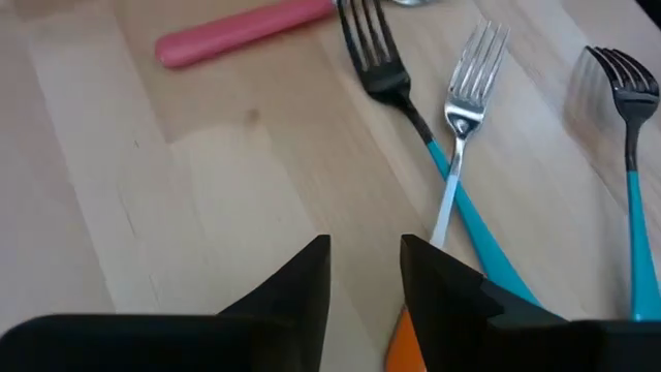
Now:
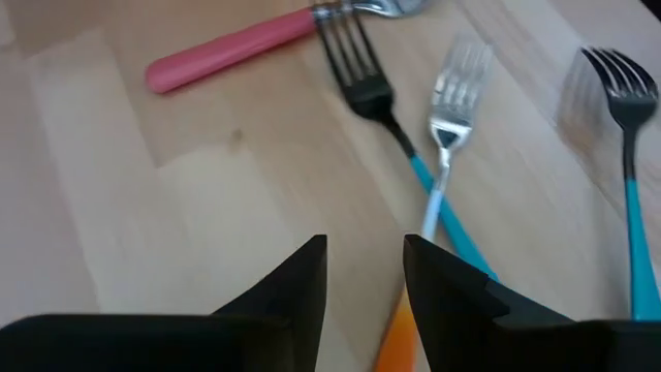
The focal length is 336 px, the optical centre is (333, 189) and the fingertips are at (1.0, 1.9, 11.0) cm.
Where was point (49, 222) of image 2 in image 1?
[51, 204]
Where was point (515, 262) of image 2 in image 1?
[528, 251]
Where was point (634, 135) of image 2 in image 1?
[637, 129]
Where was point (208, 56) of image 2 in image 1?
[220, 34]
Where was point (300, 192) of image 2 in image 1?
[316, 177]
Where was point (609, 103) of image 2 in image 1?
[615, 98]
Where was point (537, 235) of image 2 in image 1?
[547, 223]
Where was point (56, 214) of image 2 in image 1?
[59, 194]
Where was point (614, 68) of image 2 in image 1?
[618, 66]
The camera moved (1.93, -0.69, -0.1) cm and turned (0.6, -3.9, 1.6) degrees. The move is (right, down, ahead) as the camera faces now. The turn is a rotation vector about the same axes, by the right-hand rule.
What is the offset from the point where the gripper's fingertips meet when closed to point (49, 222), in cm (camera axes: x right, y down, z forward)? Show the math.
Same point in image 1: (51, 204)
Lens distortion: small
Without the rotation = (51, 204) rotated by (-0.6, 3.9, -1.6) degrees = (88, 214)
Disparity in x = 88 - 49 = 39 px
Pixels from centre = 88 - 333 = -245 px
Depth = (focal length * move right - pixels from centre * move ahead) / disparity = (336 * 1.93 - (-245) * (-0.1)) / 39 = (648.48 - 24.5) / 39 = 623.98 / 39 = 16.0 cm
Right of the camera: about -13.8 cm
Down from the camera: about 1.6 cm
Offset = (right, down, depth) - fingertips = (-13.8, 1.6, 16.0) - (1.0, 1.9, 11.0) = (-14.8, -0.3, 5.0) cm
Between the fingers? no
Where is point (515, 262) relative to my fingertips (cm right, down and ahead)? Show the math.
Same point in image 1: (528, 251)
Lens distortion: small
Without the rotation = (528, 251) rotated by (-0.6, 3.9, -1.6) degrees = (562, 251)
Disparity in x = 562 - 515 = 47 px
Pixels from centre = 562 - 333 = 229 px
Depth = (focal length * move right - pixels from centre * move ahead) / disparity = (336 * 1.93 - 229 * (-0.1)) / 47 = (648.48 - (-22.9)) / 47 = 671.38 / 47 = 14.3 cm
Right of the camera = (x - centre x) * depth / focal length = (515 - 333) * 14.3 / 336 = 7.7 cm
Down from the camera = (y - centre y) * depth / focal length = (262 - 189) * 14.3 / 336 = 3.1 cm
Offset = (right, down, depth) - fingertips = (7.7, 3.1, 14.3) - (1.0, 1.9, 11.0) = (6.7, 1.2, 3.3) cm
Between the fingers? no
